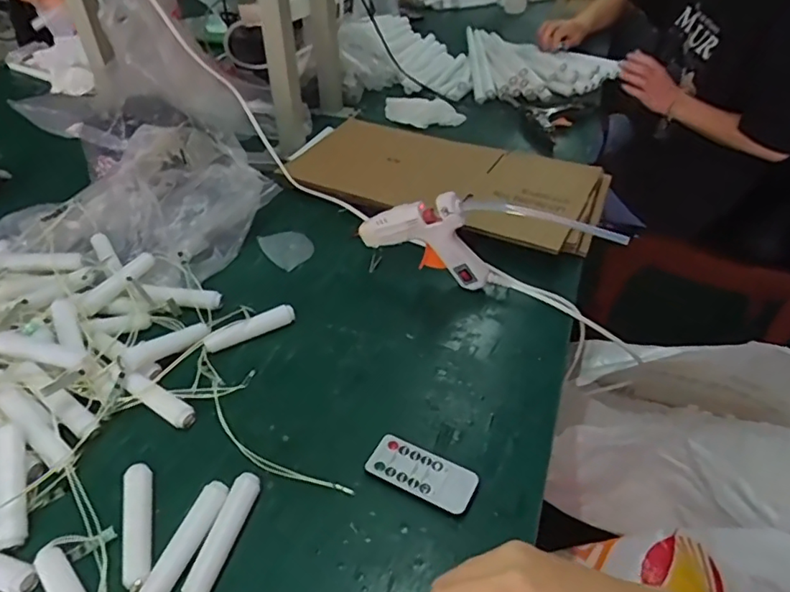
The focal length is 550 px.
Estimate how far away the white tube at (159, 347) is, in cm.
51.3
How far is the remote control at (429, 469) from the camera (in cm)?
42.9
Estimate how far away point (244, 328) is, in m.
0.541
